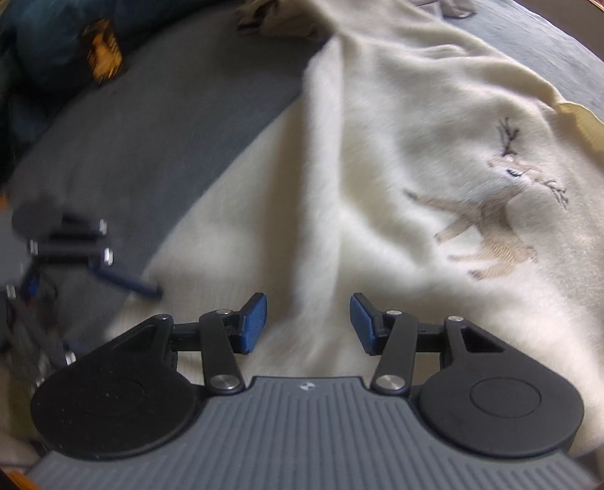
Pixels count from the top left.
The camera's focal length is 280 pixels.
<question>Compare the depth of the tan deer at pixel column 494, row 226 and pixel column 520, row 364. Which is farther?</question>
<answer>The tan deer at pixel column 494, row 226</answer>
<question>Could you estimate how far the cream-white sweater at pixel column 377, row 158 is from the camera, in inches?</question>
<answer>8.9 inches</answer>
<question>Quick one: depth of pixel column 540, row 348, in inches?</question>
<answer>5.2 inches</answer>
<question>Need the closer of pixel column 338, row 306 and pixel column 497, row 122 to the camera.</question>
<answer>Pixel column 338, row 306</answer>
